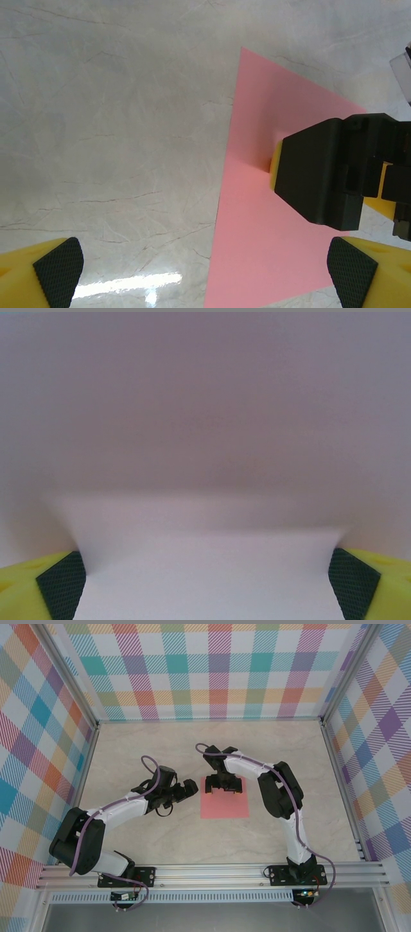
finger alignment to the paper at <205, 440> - left by 0.0 inches and up by 1.9 inches
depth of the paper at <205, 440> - 2.8 inches
